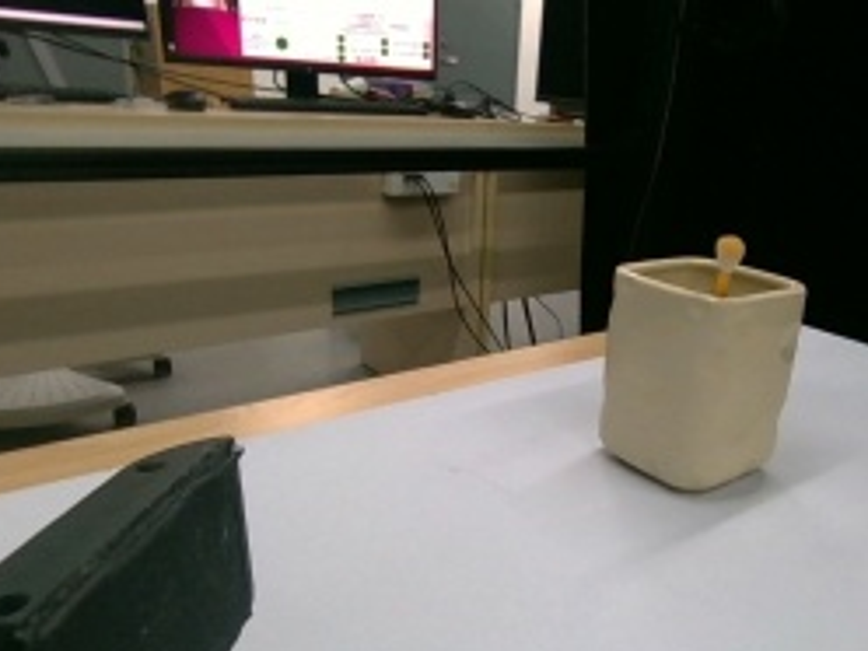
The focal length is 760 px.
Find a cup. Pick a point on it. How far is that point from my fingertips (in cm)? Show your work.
Where the fingertips would meet: pixel (583, 470), depth ~ 11.4 cm
Cup: pixel (701, 348), depth ~ 36.7 cm
Ahead = object depth - fingertip depth = 36.7 - 11.4 = 25.3 cm
Right of the fingertips ~ 7.8 cm
Down from the fingertips ~ -4.2 cm
Total distance = sqrt(ahead**2 + right**2 + down**2) = sqrt(25.3**2 + 7.8**2 + (-4.2)**2) = 26.8 cm
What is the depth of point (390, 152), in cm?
126.5
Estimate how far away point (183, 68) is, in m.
1.672
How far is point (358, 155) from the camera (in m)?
1.192
